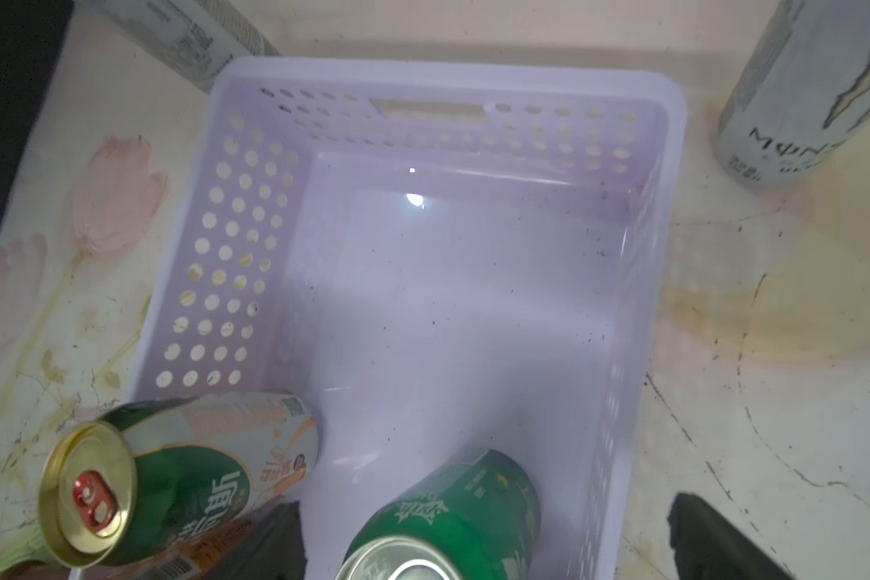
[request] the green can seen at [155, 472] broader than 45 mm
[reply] yes
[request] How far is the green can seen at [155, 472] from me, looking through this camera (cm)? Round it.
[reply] 17
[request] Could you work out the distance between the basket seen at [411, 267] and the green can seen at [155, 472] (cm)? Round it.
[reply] 16
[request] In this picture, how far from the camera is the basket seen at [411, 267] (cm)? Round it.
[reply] 28
